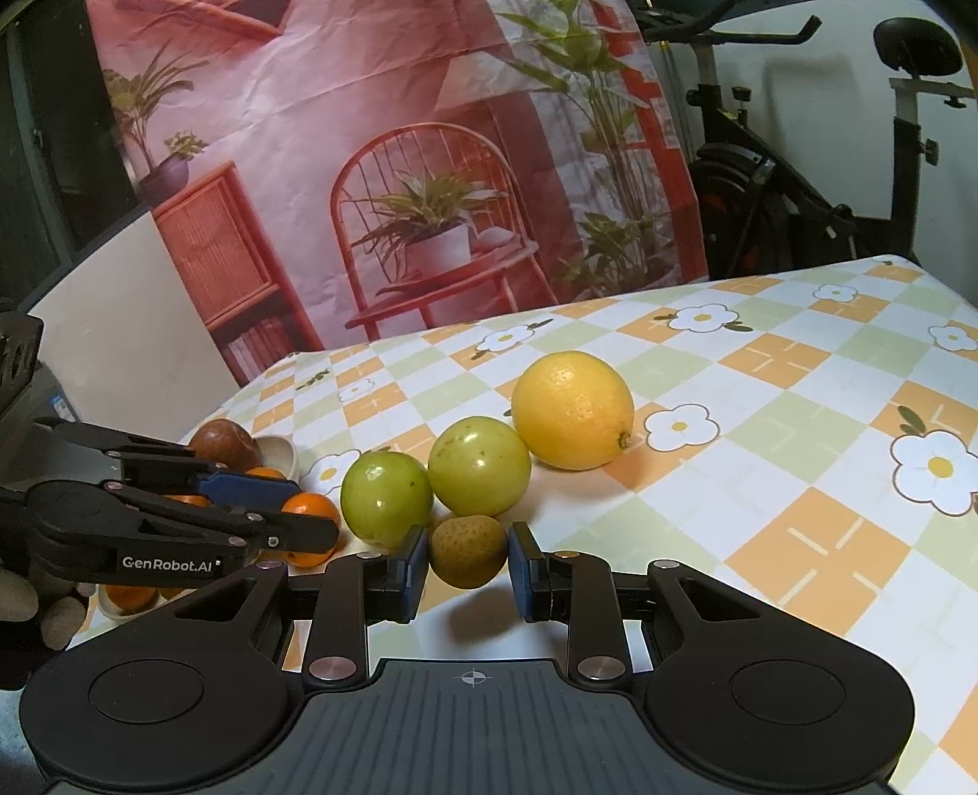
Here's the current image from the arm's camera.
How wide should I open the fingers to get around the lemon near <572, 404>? around 5.3 cm
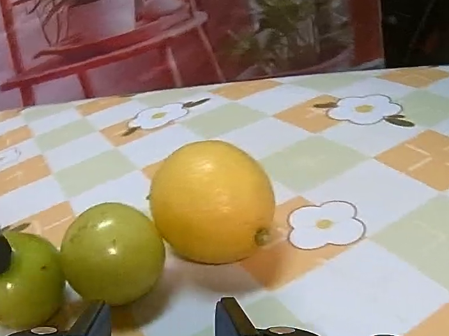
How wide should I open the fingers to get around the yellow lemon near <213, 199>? around 5.6 cm
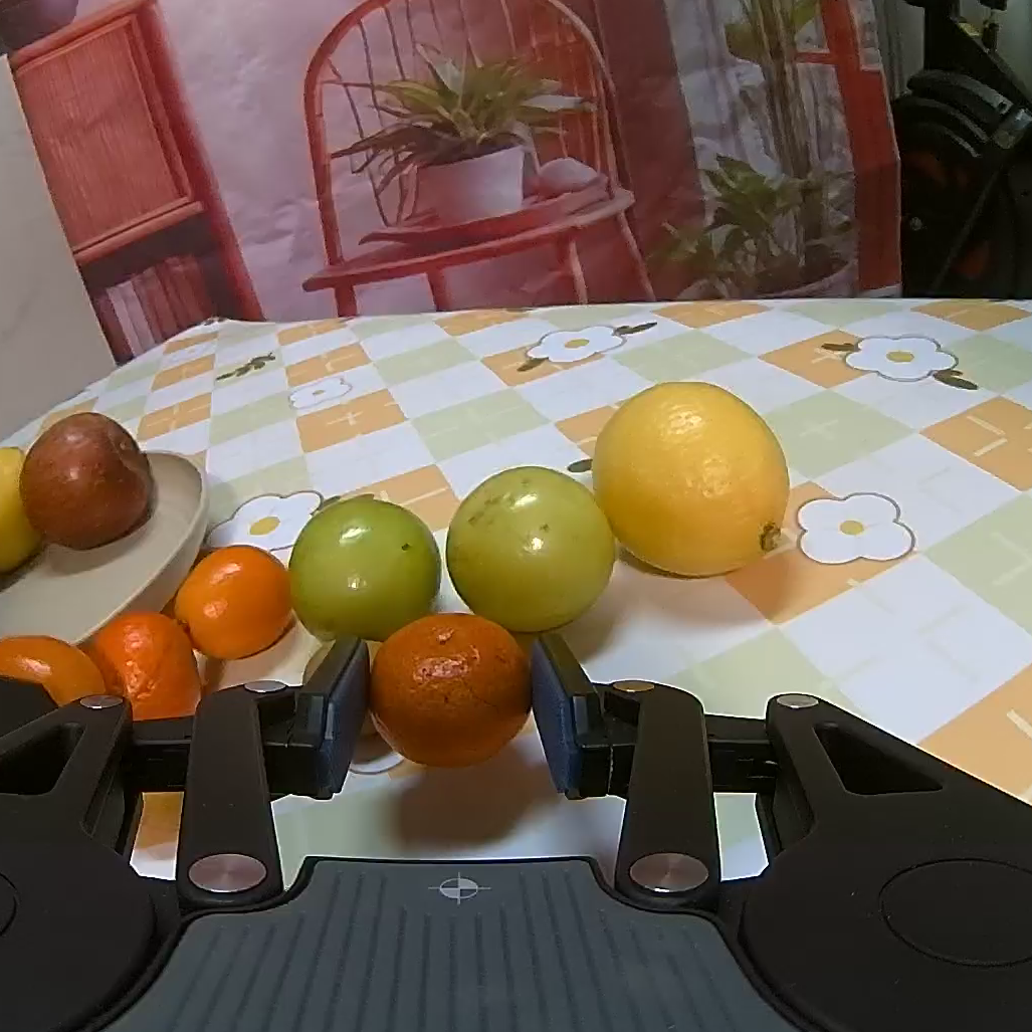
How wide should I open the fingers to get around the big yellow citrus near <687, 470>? around 5.3 cm
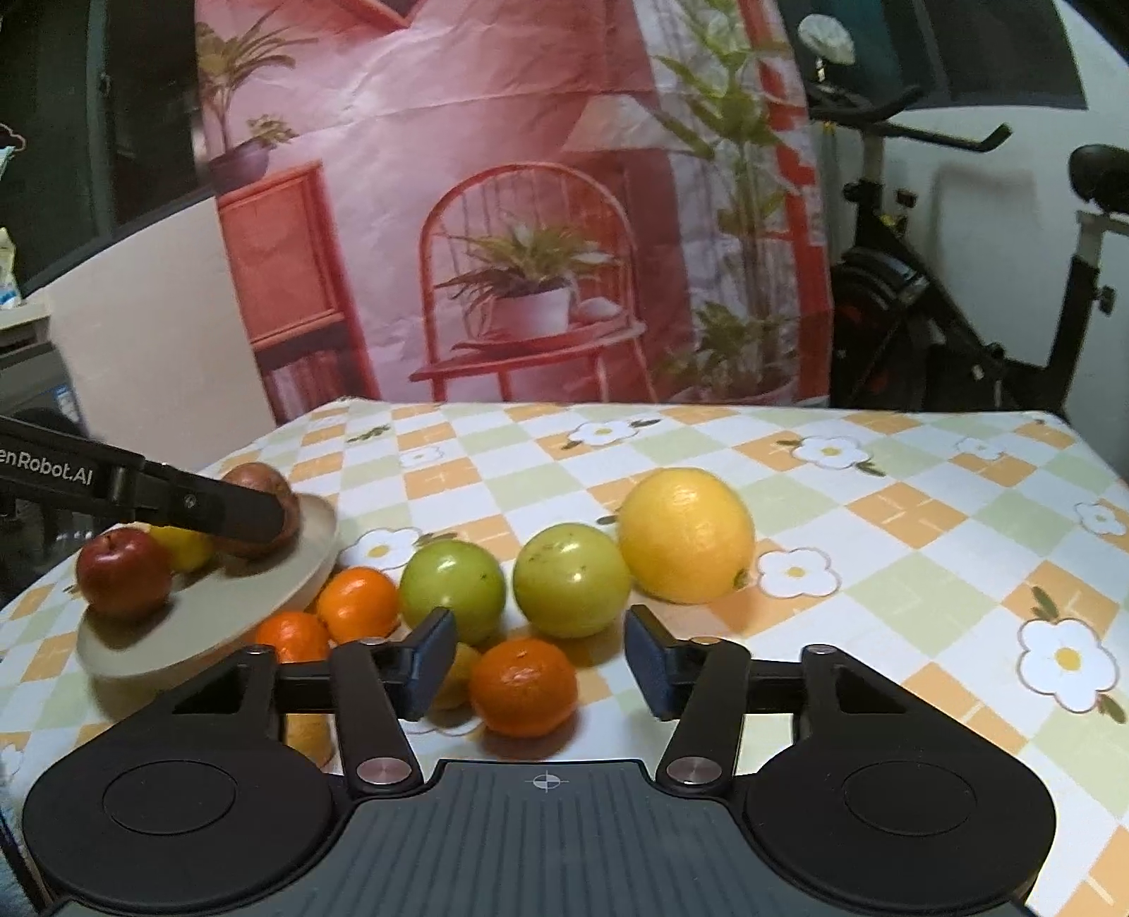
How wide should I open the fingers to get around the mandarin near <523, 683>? around 3.5 cm
